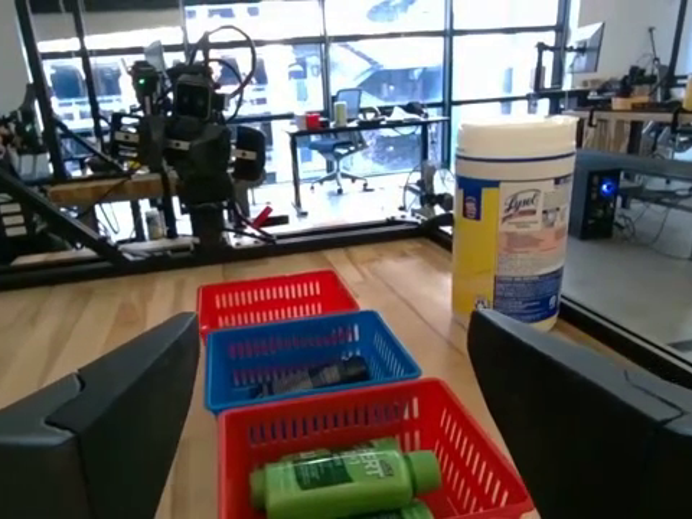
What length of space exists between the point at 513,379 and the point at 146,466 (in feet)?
0.224

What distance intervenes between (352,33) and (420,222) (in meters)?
3.906

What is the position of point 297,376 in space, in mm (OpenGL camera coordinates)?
(-42, -100, -400)

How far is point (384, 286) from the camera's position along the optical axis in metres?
0.643

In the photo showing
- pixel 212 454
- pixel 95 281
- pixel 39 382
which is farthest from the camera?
pixel 95 281

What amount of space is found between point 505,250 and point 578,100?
4.630m

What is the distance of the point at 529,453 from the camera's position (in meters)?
0.089

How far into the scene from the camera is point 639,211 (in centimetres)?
416.9

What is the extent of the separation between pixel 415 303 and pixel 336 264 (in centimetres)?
17.7

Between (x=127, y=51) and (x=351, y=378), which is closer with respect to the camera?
(x=351, y=378)

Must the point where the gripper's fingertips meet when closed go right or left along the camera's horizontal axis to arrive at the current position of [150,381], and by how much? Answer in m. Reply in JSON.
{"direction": "left", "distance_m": 0.033}

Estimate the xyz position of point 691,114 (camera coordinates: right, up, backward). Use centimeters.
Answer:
(215.6, 91.0, -314.5)

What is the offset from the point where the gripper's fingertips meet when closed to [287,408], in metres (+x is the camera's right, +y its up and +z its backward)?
(-0.038, -0.079, -0.195)

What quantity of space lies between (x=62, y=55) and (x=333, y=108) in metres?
2.299

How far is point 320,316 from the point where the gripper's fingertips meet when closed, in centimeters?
31.3

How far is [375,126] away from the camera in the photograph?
168.29 inches

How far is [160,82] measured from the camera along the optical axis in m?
0.574

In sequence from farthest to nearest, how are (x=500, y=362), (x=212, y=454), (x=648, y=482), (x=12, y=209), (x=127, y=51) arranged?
(x=127, y=51), (x=12, y=209), (x=212, y=454), (x=500, y=362), (x=648, y=482)

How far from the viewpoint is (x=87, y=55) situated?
11.839 ft

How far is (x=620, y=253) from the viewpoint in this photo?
3596 mm

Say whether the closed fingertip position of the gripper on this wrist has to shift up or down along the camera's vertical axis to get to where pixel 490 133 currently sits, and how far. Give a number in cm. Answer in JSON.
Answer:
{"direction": "up", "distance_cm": 13.3}

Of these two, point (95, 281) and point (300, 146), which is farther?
point (300, 146)

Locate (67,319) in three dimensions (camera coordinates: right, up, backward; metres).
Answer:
(-0.353, -0.076, -0.563)

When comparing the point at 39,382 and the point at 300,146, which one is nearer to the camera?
the point at 39,382

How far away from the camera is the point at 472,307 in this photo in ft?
1.647

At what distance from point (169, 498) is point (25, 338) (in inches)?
13.59

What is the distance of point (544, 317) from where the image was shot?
0.487m
